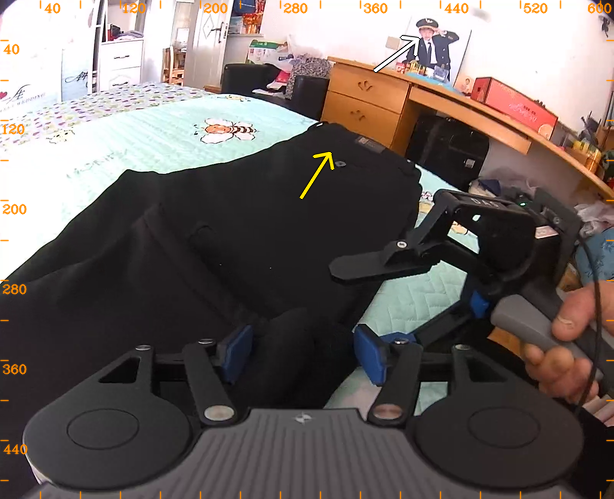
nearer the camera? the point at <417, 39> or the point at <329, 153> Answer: point at <329, 153>
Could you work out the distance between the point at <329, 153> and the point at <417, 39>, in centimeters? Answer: 150.7
